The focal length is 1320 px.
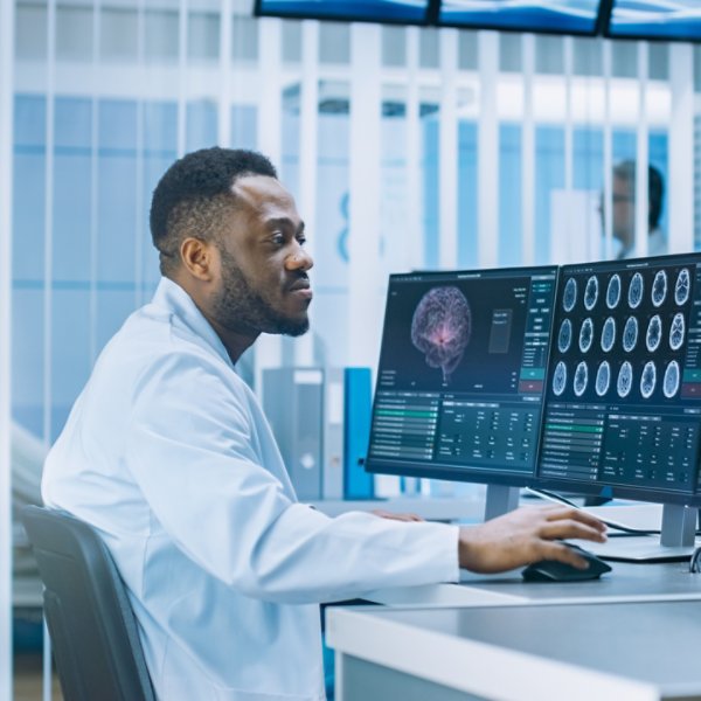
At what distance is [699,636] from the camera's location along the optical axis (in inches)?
54.3

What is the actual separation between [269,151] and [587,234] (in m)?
1.08

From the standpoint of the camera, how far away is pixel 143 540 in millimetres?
1717

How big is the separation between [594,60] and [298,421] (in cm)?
158

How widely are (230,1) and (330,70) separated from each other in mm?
371

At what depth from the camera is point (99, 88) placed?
3.94 meters

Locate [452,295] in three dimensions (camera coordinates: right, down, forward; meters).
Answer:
(0.18, -0.10, 2.37)

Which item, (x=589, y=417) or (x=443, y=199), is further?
(x=443, y=199)

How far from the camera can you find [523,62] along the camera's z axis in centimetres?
425

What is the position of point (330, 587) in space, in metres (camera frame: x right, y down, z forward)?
(-0.02, 0.29, 1.59)

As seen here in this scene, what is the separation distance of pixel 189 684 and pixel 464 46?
2.95m

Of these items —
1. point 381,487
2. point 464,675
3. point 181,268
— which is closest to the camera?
point 464,675

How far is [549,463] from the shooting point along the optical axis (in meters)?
2.14

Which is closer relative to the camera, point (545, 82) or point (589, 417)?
point (589, 417)

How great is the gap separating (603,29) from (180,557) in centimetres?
302

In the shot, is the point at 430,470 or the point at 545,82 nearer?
the point at 430,470

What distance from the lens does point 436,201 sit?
421 cm

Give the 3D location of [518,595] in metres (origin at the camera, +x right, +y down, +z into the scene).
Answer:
(0.21, 0.31, 1.65)

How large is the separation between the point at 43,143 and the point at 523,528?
2.62 metres

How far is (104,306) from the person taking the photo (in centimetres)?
392

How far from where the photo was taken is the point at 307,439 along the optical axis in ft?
12.3

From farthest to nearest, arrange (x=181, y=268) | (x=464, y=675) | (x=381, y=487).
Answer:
(x=381, y=487) > (x=181, y=268) > (x=464, y=675)

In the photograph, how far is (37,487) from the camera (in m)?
3.82
